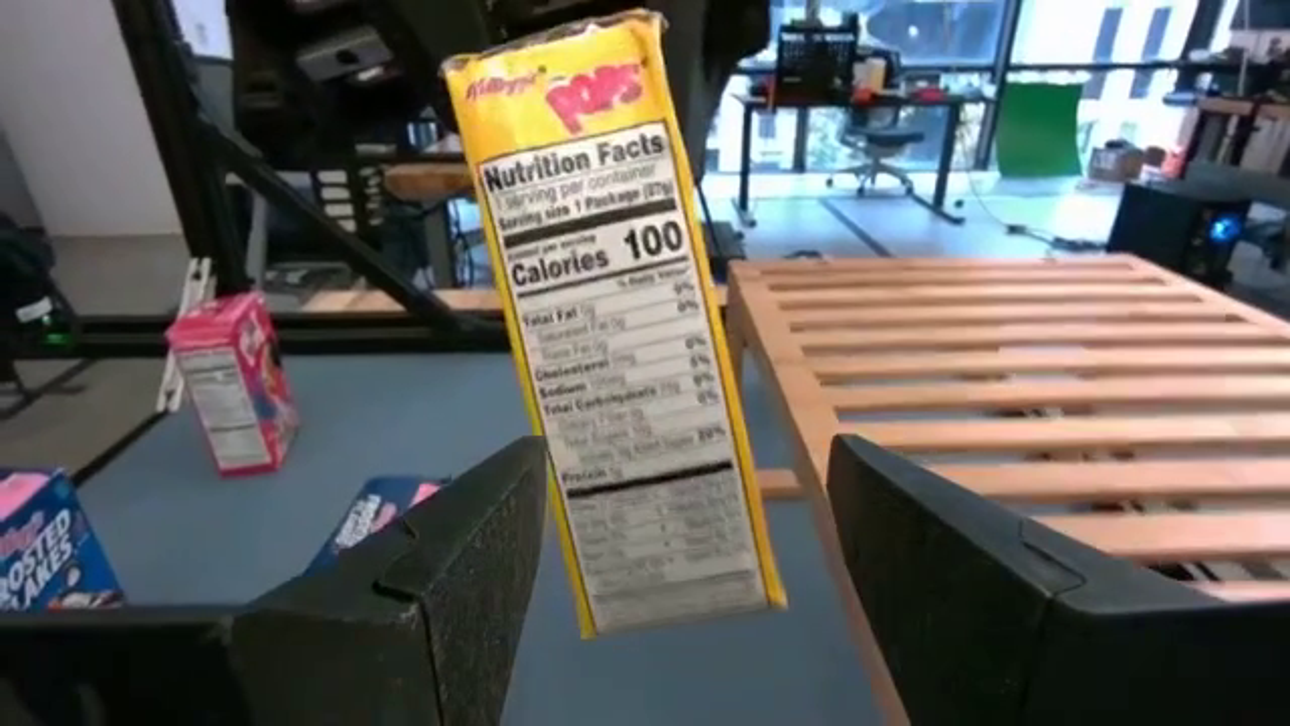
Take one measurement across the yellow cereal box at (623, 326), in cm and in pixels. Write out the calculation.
Physical size ≈ 4.1 cm
Edge pixels: (512, 350), (717, 306)
Size in the image = √((717 − 512)² + (350 − 306)²) = 210 px
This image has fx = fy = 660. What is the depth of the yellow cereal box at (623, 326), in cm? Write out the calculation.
Depth = focal length × physical size / size in the image = 660 × 4.1 / 210 = 12.9 cm
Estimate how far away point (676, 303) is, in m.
0.126
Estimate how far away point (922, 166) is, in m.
3.840
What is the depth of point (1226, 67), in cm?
341.6
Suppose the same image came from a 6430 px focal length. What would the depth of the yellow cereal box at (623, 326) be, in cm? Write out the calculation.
Depth = focal length × physical size / size in the image = 6430 × 4.1 / 210 = 125.5 cm
